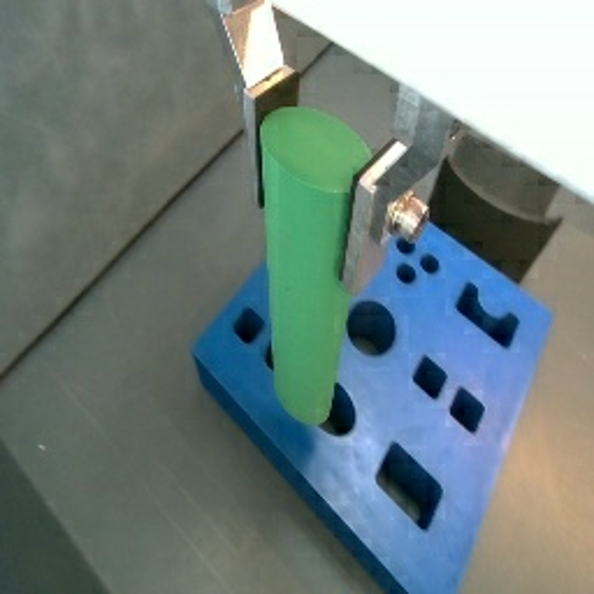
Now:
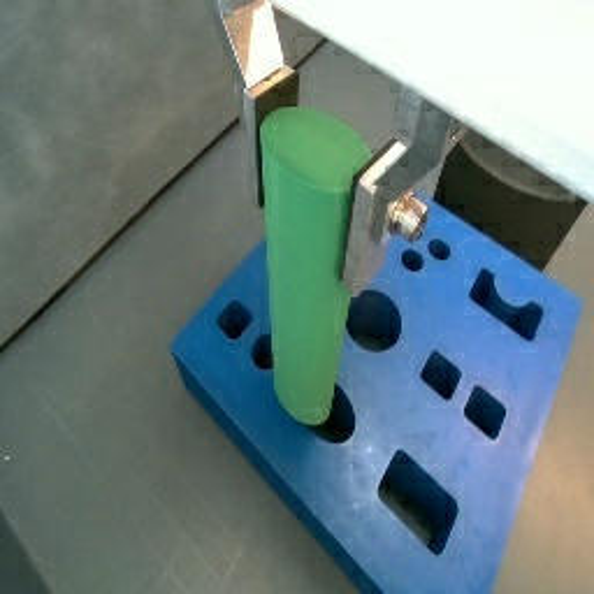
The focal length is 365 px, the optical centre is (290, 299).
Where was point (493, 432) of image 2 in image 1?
[473, 428]
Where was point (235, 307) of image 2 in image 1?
[248, 313]
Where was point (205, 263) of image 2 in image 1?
[216, 269]
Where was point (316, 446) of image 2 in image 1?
[322, 439]
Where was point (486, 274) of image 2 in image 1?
[470, 288]
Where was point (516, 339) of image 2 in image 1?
[495, 346]
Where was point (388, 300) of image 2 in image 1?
[384, 309]
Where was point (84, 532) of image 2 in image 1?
[115, 513]
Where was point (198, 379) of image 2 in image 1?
[218, 379]
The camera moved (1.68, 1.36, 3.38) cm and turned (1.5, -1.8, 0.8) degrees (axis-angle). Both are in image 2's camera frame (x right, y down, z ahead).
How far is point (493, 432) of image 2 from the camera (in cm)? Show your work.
Match in image 1: (473, 428)
Lens distortion: small, but non-square pixels can throw off triangulation
Depth ≈ 25.0 cm
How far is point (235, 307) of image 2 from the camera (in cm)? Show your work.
Match in image 1: (248, 313)
Lens distortion: small
Without the rotation = (248, 313) rotated by (-1.5, 1.8, -0.8) degrees = (260, 323)
Disparity in x = 260 - 235 = 25 px
Pixels from centre = 260 - 290 = -30 px
Depth = (focal length * move right - pixels from centre * move ahead) / disparity = (365 * 1.68 - (-30) * 3.38) / 25 = (613.2 - (-101.4)) / 25 = 714.6 / 25 = 28.6 cm
